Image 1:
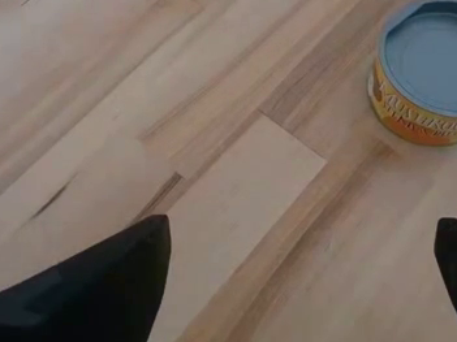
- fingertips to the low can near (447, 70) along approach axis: 9.8 cm
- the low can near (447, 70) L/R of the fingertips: Right
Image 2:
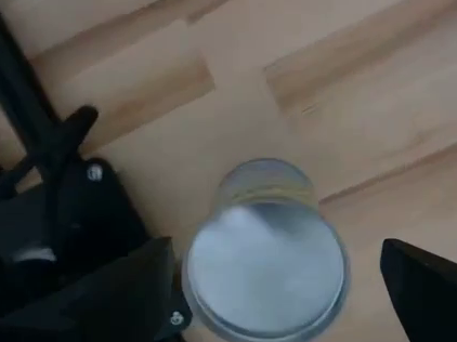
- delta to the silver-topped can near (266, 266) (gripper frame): 0.5 cm left, 1.9 cm down, 2.4 cm forward
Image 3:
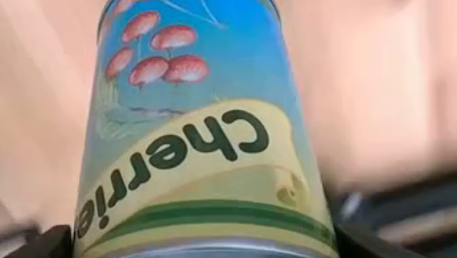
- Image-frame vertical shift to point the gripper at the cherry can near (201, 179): Up
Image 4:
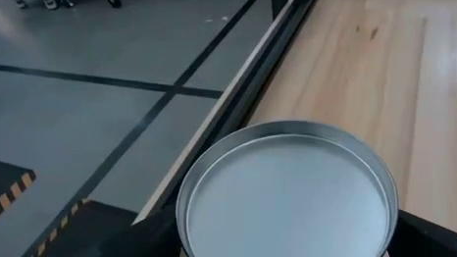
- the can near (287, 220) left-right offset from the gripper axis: 0.3 cm left
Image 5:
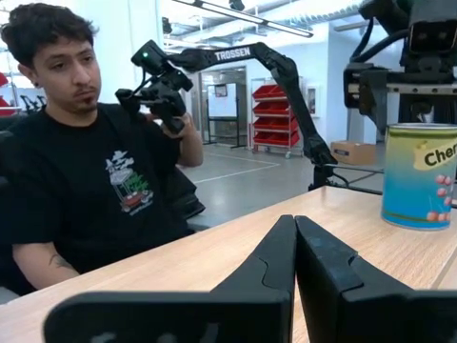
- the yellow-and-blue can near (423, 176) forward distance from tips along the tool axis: 16.4 cm
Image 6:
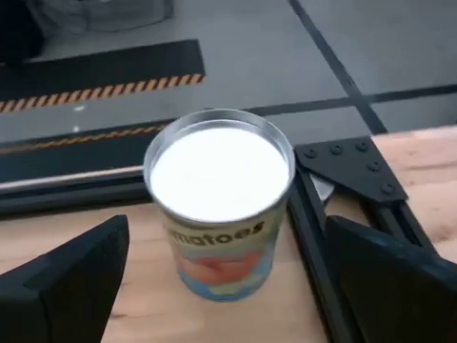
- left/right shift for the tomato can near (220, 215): 0.4 cm left
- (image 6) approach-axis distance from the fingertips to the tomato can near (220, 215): 1.5 cm
